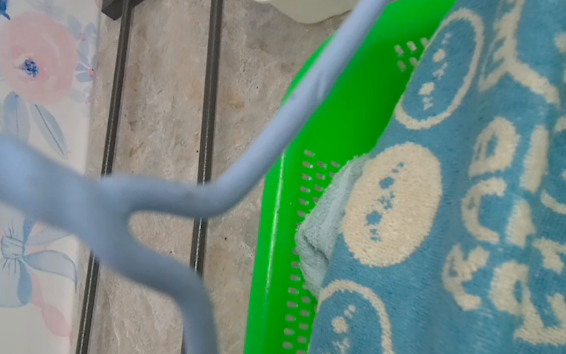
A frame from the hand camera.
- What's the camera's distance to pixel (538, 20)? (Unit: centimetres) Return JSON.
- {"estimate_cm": 14.8}
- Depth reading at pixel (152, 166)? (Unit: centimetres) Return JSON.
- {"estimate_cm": 53.1}
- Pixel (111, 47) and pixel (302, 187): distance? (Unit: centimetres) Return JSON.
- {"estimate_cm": 51.3}
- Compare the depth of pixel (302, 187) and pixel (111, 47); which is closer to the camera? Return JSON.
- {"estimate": "pixel (302, 187)"}
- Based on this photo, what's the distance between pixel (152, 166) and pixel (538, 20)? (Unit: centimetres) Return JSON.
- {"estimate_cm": 44.8}
